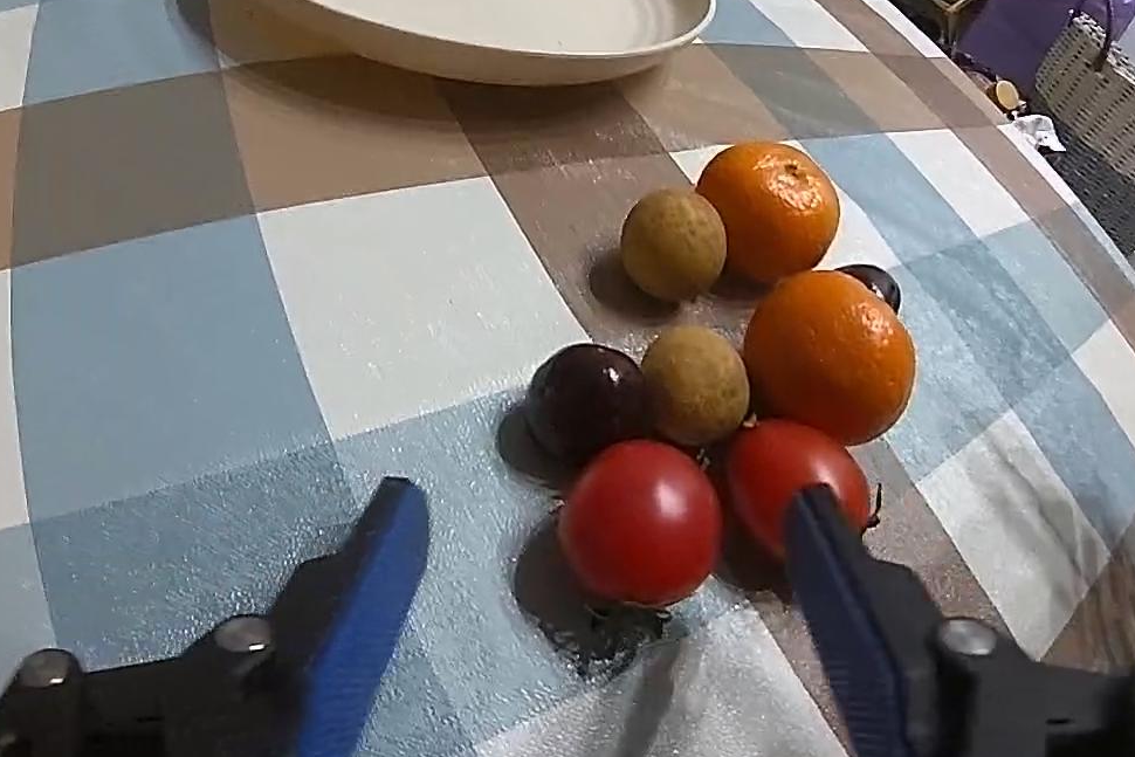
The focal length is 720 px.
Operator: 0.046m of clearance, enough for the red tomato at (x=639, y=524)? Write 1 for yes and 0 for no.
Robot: 1
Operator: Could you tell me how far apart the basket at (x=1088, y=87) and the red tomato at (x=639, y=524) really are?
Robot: around 1.131m
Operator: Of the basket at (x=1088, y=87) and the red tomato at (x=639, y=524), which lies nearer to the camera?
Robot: the red tomato
